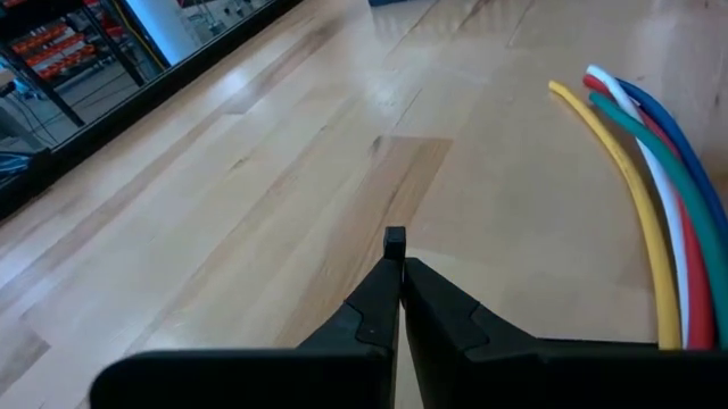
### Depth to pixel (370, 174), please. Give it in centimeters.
About 20.2 cm

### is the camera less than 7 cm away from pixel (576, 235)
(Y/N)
N

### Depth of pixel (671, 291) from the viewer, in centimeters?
About 11.2 cm

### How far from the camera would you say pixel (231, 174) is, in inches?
About 9.7 in

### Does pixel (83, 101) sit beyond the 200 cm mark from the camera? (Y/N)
Y

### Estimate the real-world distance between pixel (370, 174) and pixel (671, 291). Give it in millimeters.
About 136 mm

